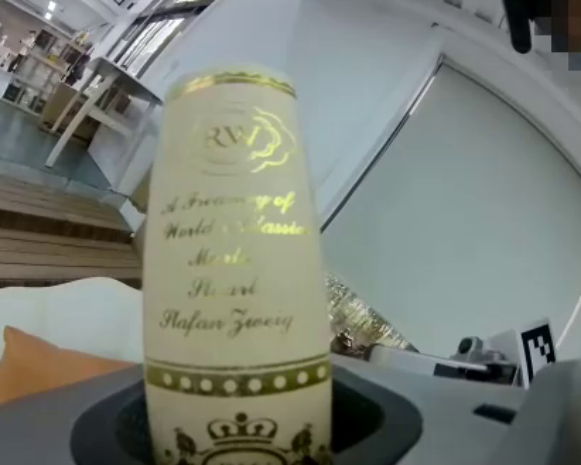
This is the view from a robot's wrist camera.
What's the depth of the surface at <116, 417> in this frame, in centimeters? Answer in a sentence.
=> In camera coordinates, the surface at <116, 417> has a depth of 4.4 centimetres.
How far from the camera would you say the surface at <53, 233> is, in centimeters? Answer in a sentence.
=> The distance from the camera to the surface at <53, 233> is 68.7 centimetres.
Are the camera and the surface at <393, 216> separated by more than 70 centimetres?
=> yep
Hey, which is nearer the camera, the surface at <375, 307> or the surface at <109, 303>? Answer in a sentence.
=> Of the surface at <375, 307> and the surface at <109, 303>, nearest the camera position is the surface at <109, 303>.
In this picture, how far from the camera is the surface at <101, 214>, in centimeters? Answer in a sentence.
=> From the look of it, the surface at <101, 214> is 103.5 centimetres from the camera.
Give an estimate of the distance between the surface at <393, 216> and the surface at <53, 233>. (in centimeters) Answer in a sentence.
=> Taking depth into account, the surface at <393, 216> and the surface at <53, 233> are 187.5 centimetres apart.
